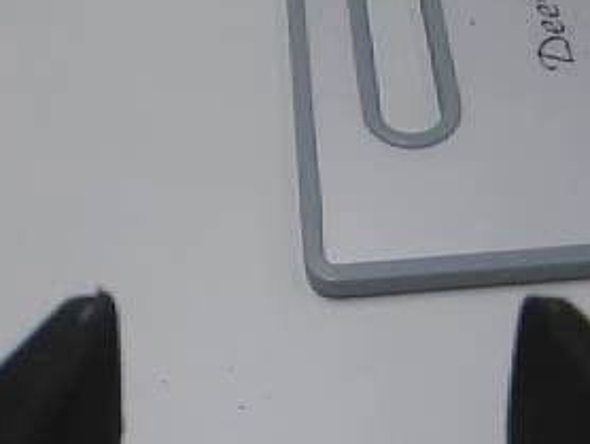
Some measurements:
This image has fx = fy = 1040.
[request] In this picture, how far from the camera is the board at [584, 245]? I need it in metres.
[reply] Approx. 0.383 m.
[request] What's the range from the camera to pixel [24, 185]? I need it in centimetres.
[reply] Approx. 42.4 cm.
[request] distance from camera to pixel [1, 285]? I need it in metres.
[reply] Approx. 0.400 m.
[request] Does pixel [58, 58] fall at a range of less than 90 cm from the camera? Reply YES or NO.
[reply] YES.
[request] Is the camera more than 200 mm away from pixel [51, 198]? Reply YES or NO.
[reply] YES.
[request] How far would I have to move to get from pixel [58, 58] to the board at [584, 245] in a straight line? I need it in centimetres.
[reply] Approx. 24.0 cm.
